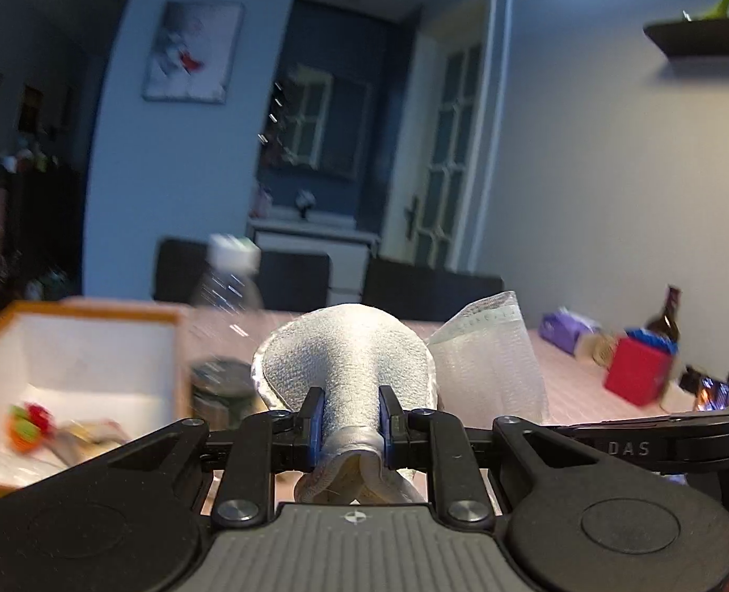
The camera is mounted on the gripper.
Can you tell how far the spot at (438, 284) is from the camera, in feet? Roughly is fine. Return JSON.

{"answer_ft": 3}

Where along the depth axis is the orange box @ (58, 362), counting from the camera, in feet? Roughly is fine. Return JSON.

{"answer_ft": 1}

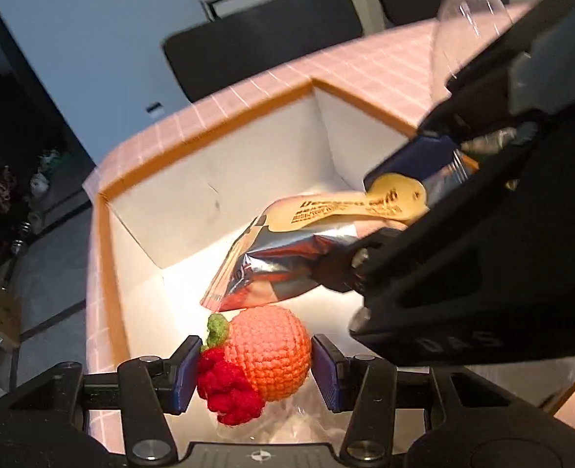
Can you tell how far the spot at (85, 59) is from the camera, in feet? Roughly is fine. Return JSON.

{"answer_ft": 5}

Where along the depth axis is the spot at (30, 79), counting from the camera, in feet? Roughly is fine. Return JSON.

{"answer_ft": 9}

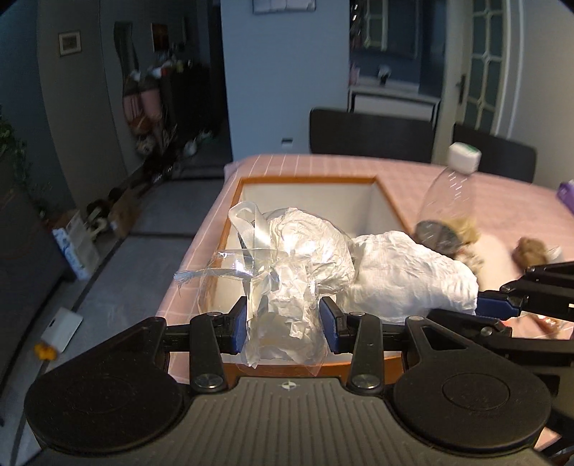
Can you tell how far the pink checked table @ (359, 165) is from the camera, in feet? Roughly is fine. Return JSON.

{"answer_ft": 2}

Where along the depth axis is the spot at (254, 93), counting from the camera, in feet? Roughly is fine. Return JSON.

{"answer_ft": 6}

